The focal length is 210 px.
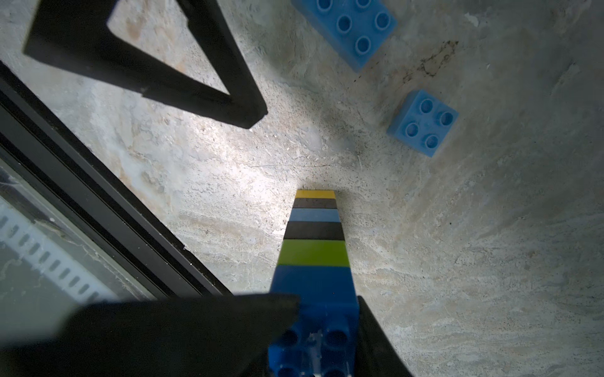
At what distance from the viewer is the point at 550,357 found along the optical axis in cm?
23.9

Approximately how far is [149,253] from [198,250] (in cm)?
4.8

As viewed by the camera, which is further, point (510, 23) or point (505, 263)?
point (505, 263)

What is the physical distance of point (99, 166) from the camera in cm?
18.0

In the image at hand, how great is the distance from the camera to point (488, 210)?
0.601ft

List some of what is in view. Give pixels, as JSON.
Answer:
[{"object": "giraffe", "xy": [314, 252]}]

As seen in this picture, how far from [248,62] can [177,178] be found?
4.12 inches

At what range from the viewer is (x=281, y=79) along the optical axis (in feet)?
0.50

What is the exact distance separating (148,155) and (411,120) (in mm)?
203

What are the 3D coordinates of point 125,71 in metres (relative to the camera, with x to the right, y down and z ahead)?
(-0.063, -0.037, 0.073)

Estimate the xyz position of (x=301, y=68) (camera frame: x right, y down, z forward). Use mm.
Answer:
(-4, -78, 151)

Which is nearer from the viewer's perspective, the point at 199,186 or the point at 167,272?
the point at 199,186

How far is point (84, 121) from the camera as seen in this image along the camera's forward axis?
16.4 cm

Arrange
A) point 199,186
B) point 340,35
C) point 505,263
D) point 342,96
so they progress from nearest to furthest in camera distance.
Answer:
1. point 340,35
2. point 342,96
3. point 199,186
4. point 505,263

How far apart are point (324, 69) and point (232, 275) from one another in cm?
19.0

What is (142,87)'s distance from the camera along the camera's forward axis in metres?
0.08

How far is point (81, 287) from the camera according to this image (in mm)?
212

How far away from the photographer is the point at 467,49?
146 millimetres
